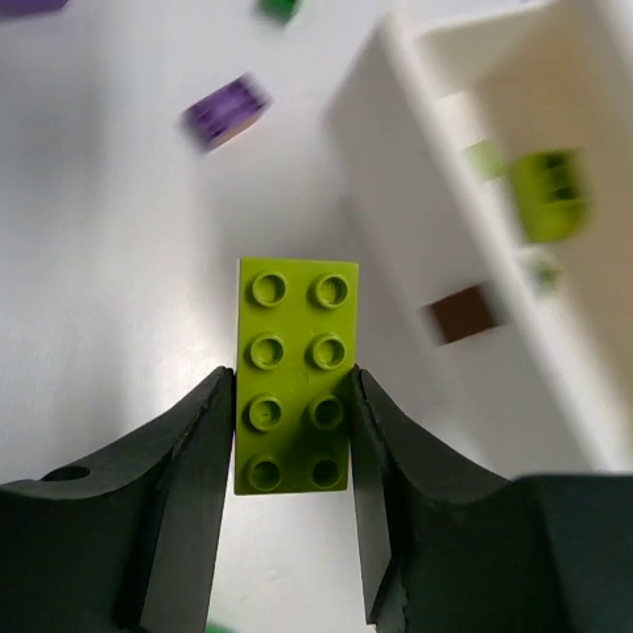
**how long is the yellow-green brick**
6.1 centimeters

**I'd like to know the width of the yellow-green brick.**
2.9 centimeters

